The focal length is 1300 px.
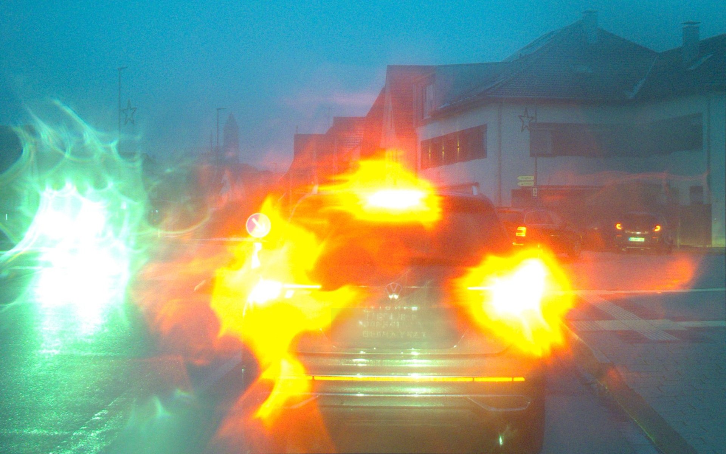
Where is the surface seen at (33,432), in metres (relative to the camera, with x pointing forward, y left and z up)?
(8.58, 2.16, -1.38)

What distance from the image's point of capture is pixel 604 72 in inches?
2706

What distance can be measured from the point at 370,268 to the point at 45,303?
40.5 ft

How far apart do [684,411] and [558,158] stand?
2256 inches

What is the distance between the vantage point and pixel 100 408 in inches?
379

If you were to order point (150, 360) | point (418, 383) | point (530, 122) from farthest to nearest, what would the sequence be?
point (530, 122), point (150, 360), point (418, 383)

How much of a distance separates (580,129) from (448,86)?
11.2 metres

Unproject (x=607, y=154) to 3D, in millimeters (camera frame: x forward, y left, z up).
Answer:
(66795, -12750, 3461)

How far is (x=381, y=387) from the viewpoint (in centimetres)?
699

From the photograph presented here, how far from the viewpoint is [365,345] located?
7106mm

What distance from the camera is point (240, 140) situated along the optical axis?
2239cm

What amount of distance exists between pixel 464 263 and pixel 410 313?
1.32 feet

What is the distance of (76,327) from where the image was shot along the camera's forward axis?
51.6ft

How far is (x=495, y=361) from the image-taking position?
7.08 m

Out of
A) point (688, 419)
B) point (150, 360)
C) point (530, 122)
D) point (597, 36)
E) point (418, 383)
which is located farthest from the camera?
point (597, 36)

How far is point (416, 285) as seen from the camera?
7.10 m

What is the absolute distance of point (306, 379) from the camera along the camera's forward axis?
23.2 ft

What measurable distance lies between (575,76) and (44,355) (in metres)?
58.1

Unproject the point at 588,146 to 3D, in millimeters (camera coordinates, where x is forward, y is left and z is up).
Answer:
(66529, -11715, 3861)

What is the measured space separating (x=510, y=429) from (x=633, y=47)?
224 ft

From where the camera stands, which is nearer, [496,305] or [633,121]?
[496,305]

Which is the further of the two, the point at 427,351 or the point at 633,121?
the point at 633,121

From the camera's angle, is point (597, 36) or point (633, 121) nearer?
point (633, 121)
